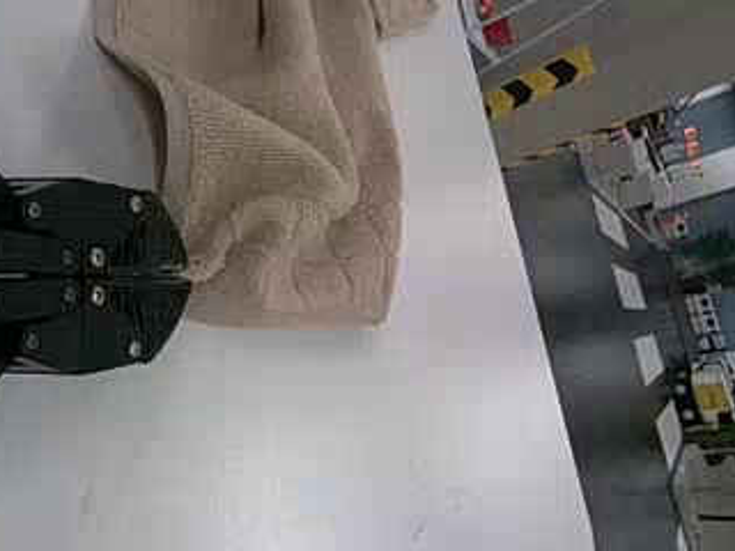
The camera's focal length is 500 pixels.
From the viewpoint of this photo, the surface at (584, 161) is 6.36 m away.
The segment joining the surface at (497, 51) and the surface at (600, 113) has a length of 0.70 m.
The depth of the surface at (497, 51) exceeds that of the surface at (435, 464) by 1.80 m.
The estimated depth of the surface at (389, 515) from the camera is 0.29 m.
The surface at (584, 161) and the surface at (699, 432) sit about 4.28 m from each other.
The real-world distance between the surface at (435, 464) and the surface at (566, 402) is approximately 3.37 m.
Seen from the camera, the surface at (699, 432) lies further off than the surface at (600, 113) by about 4.74 m.
